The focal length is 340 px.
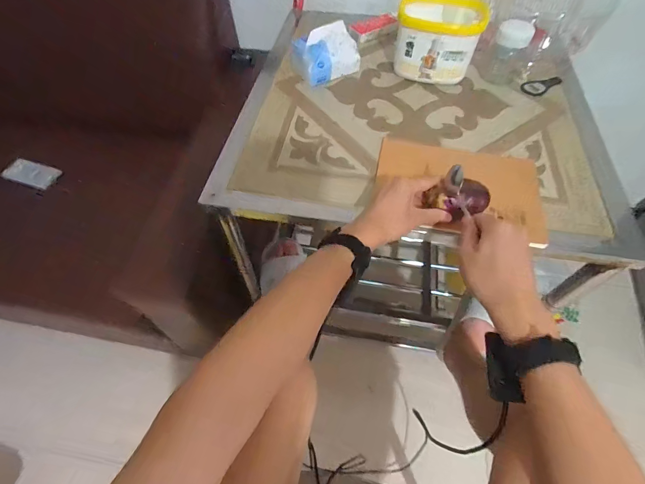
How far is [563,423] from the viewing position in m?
0.28

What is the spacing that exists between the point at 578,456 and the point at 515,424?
6.5cm

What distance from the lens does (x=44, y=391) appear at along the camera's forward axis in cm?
117.3

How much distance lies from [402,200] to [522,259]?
6.10 inches

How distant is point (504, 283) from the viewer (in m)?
0.34

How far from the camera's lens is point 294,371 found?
0.32 meters

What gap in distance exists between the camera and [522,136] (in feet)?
2.03

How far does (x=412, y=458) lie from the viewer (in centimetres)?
88.8

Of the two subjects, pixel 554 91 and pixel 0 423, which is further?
pixel 0 423

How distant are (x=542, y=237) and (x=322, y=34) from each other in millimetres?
547

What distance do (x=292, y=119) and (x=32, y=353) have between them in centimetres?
118.1

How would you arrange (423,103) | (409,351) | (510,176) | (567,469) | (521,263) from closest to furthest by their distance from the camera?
1. (567,469)
2. (521,263)
3. (510,176)
4. (423,103)
5. (409,351)

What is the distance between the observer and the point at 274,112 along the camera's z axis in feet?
2.15

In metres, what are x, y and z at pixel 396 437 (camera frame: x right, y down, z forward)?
(0.203, 0.538, 0.940)

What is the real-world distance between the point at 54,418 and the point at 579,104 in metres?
1.78

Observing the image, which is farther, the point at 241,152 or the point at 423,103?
the point at 423,103

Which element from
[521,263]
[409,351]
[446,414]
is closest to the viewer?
[521,263]

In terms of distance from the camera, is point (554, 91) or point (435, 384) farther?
point (435, 384)

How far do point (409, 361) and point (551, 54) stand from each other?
0.85 meters

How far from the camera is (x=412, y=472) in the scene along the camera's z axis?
0.87 meters

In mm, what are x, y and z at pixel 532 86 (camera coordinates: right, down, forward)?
(427, -316, 694)

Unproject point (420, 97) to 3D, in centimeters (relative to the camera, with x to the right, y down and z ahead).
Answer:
(19.5, -28.8, 68.3)

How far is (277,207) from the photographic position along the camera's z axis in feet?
1.82
